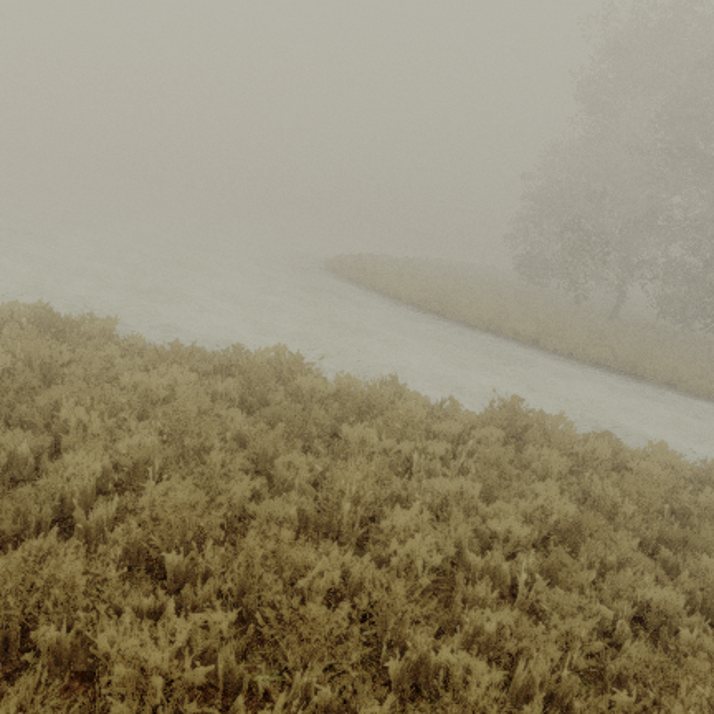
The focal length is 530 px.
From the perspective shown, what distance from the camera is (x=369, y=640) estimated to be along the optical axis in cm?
433

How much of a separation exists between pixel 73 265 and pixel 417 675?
51.6ft

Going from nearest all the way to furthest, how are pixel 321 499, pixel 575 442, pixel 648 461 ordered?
pixel 321 499 < pixel 648 461 < pixel 575 442

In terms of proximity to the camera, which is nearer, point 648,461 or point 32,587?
point 32,587

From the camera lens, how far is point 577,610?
481 cm

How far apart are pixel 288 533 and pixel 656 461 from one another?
687 centimetres

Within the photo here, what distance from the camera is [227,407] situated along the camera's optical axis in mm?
7214

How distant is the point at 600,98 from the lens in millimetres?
26300

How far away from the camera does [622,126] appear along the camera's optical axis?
91.3 ft

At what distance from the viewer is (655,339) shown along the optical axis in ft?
76.8

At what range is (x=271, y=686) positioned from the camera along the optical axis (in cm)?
373

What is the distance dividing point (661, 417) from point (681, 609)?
32.9ft

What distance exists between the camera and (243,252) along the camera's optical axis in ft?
85.1

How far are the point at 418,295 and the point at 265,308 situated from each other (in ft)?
26.2

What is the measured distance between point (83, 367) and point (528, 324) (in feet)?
51.3

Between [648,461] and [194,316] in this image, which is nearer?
[648,461]

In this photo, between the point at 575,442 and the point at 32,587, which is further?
the point at 575,442

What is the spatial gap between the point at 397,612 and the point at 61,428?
4.08m

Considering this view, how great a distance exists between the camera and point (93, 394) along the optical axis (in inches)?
233

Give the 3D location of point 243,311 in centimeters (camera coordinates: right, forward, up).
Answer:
(-322, 1493, 131)

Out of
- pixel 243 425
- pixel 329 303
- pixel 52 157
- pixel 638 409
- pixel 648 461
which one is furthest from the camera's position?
pixel 52 157
